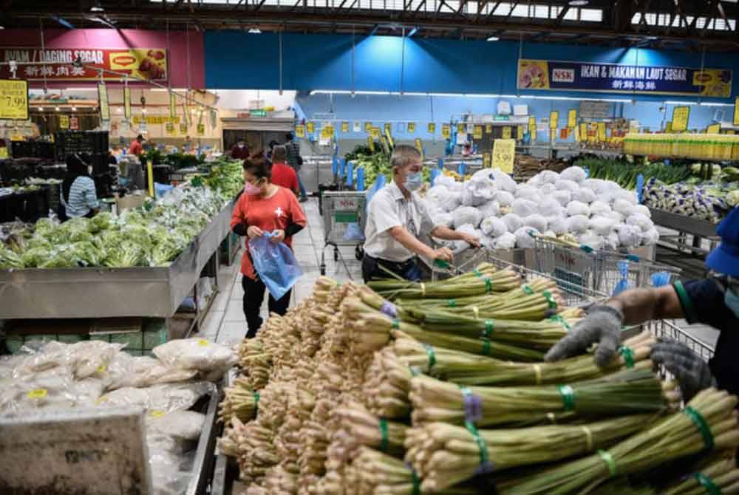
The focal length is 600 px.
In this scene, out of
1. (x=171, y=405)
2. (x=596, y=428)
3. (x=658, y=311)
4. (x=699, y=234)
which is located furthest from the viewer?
(x=699, y=234)

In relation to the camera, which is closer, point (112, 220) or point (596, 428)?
point (596, 428)

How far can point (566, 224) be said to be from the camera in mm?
5164

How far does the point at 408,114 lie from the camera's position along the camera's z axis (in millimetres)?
20328

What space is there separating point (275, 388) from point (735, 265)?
146 cm

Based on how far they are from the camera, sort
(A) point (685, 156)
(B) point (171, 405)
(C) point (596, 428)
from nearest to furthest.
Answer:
(C) point (596, 428)
(B) point (171, 405)
(A) point (685, 156)

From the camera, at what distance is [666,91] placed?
54.5 ft

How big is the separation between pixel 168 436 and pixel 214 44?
13965 mm

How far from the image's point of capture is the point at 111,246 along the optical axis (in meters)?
4.46

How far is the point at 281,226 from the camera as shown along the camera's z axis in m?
5.02

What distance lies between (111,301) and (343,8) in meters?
12.9

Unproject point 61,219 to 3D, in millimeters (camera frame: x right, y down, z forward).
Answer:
(-5553, -513, 10750)

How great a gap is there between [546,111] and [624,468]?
71.3ft

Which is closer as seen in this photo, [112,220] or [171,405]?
[171,405]

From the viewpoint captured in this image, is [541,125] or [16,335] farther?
[541,125]

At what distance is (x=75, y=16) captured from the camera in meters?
13.4

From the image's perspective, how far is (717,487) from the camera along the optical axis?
133 centimetres

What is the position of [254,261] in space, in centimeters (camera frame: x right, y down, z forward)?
(-95, 12, 490)

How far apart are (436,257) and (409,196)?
0.80 meters

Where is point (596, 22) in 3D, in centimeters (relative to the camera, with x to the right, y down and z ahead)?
(621, -615, 1628)

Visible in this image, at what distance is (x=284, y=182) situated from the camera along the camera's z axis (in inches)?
350

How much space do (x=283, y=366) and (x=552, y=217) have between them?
11.8 ft

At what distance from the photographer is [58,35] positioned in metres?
14.4
